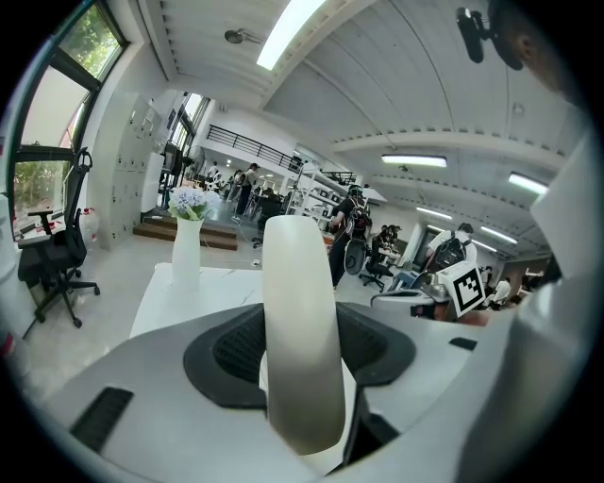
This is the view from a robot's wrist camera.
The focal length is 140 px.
Point x=306, y=259 is at a depth of 97 millimeters.
Along the camera's viewing axis, point x=245, y=298 is 470 millimeters out.
In the comparison between point x=426, y=312 and point x=341, y=159, the closer to the camera is point x=426, y=312.
Taking depth into account, point x=426, y=312 and point x=288, y=115 are 3588 millimeters apart.
Along the camera's viewing axis, point x=339, y=331 is 84 millimeters out.
The distance between the lens and point x=310, y=298 is 86 millimeters.
Along the camera's viewing axis, point x=288, y=115 is 2443 millimeters out.
